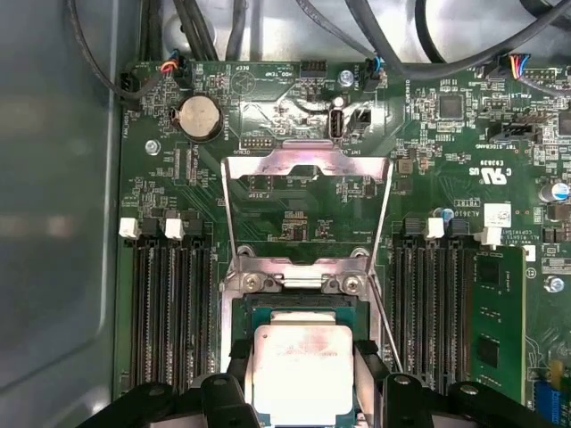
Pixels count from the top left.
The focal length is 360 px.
<question>I want to know how far point (500,81) is from the camera.</question>
<answer>Approx. 6.8 in</answer>
<question>If you stretched a string from point (94,242) straight to point (376,366), how long would it be?</question>
<answer>Approx. 5.1 in</answer>
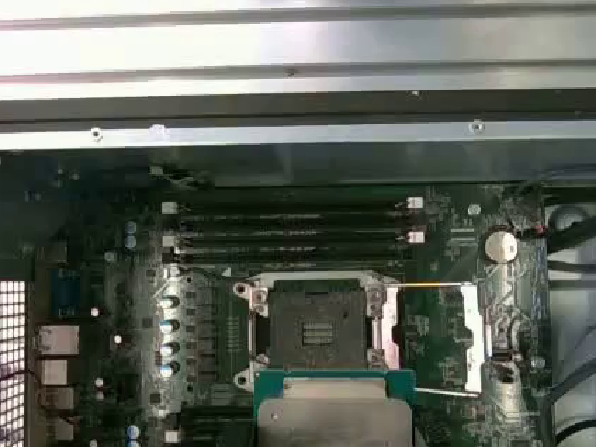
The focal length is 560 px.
<question>I want to know how far the cpu cover at pixel (439,338) is from the camera.</question>
<answer>Approx. 13.4 in</answer>
<question>If you stretched a string from the cpu cover at pixel (439,338) straight to the green motherboard at pixel (138,353), how long would it be?</question>
<answer>Approx. 7.3 in</answer>
